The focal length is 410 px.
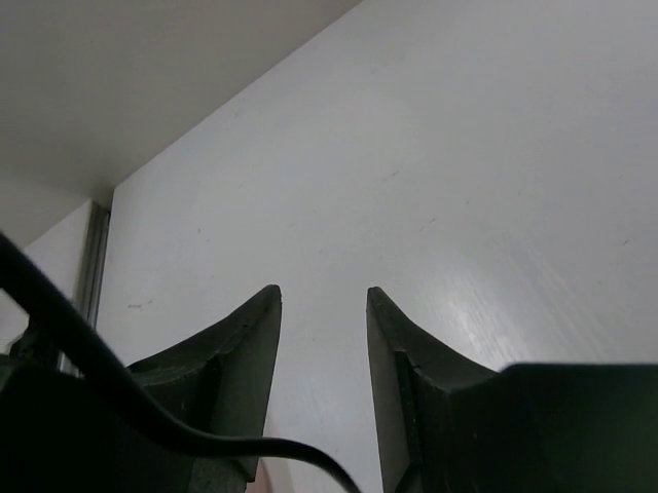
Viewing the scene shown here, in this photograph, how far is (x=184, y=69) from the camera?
20.88 inches

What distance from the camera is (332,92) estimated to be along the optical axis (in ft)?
1.484

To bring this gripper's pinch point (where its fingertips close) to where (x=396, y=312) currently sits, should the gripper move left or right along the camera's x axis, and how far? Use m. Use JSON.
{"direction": "right", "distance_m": 0.022}

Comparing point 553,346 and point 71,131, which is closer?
point 553,346

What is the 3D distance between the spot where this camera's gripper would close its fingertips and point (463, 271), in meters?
0.152

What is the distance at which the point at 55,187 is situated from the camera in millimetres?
600

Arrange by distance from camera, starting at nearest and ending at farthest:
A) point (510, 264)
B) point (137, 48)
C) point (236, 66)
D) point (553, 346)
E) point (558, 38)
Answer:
point (553, 346), point (510, 264), point (558, 38), point (137, 48), point (236, 66)

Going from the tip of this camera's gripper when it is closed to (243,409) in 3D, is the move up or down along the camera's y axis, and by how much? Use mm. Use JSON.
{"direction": "down", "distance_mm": 19}

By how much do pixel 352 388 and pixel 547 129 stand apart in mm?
232

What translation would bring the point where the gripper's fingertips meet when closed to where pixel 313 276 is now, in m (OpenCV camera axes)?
(-0.015, 0.008, 0.185)

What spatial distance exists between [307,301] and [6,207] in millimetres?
563

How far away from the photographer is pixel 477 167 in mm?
307

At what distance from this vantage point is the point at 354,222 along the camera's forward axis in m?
0.342

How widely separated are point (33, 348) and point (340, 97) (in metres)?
0.466

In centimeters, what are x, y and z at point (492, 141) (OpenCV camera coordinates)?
(12.0, -7.9, 31.2)

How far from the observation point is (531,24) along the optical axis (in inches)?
13.91

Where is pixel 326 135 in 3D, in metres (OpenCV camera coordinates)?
(-0.012, -0.113, 0.420)

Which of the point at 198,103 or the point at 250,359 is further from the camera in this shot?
the point at 198,103

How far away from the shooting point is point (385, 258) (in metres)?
0.308

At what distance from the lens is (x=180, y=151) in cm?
57.0

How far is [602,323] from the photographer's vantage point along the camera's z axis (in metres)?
0.216

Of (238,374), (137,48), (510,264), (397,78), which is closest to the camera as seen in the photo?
(238,374)

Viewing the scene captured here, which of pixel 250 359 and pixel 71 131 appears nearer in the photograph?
pixel 250 359

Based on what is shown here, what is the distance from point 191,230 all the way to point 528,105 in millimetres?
360

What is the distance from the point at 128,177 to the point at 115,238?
0.125 meters

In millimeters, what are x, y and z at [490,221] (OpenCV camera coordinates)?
(106, -15, 279)

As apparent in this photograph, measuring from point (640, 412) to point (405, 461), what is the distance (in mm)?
42
